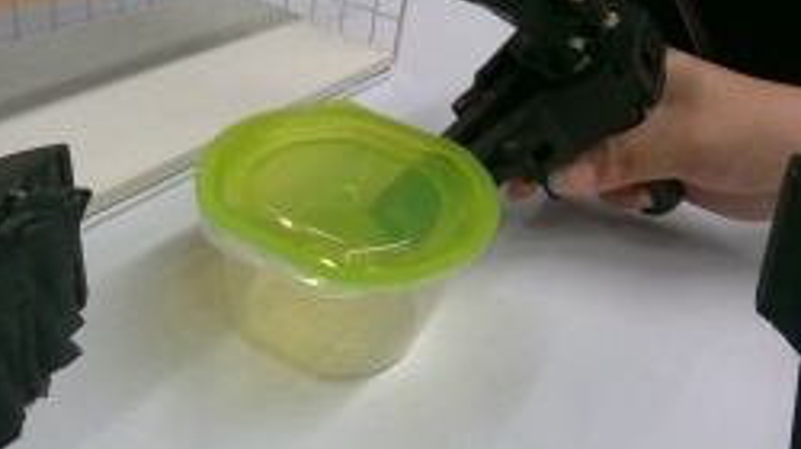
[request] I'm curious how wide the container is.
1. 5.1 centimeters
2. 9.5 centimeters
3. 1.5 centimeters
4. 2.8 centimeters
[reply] 2. 9.5 centimeters
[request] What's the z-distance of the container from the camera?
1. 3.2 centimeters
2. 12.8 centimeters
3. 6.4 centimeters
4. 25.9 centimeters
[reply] 4. 25.9 centimeters
